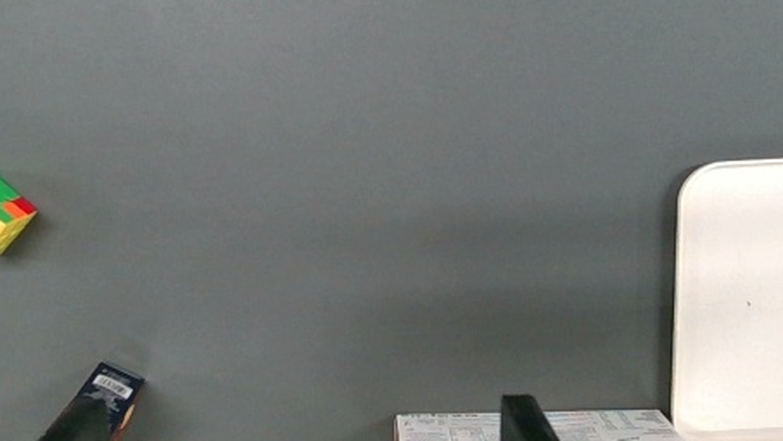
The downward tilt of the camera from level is 77°.
